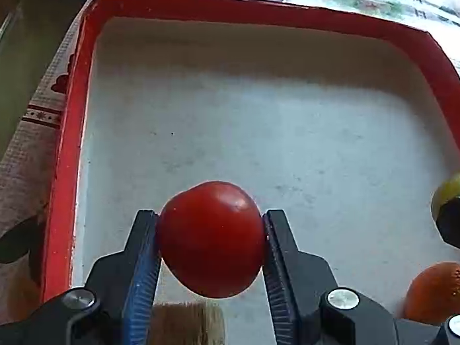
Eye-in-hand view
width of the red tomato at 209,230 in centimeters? 2.9 cm.
